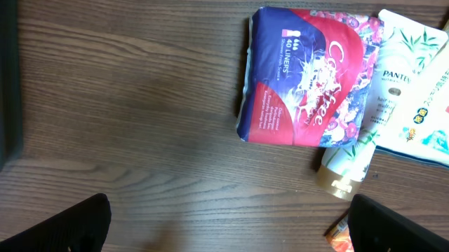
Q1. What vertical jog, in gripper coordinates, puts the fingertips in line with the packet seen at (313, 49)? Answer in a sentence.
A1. Move 2 inches up.

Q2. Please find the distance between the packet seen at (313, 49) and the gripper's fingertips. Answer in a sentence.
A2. I'd put it at 7 inches.

